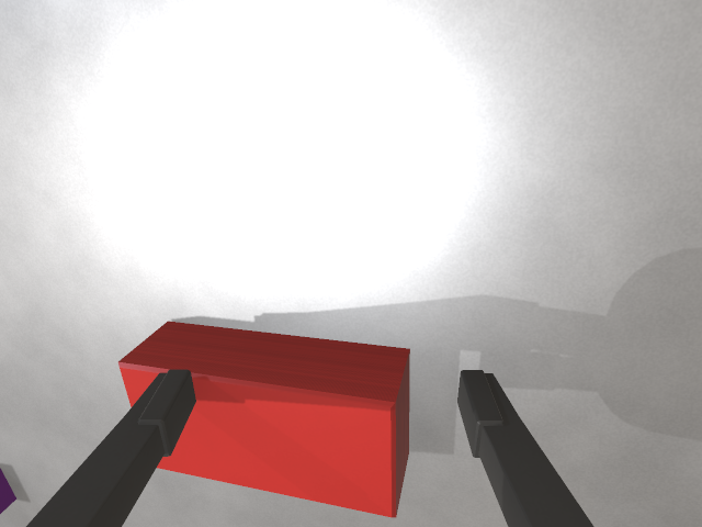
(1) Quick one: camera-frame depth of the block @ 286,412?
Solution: 13.1 centimetres
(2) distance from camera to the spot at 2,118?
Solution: 15.1 centimetres
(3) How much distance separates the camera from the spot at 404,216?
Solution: 12.8 centimetres
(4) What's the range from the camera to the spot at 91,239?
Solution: 16.2 centimetres
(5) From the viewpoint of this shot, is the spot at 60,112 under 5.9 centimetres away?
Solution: No
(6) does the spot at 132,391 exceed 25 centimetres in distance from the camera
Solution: No
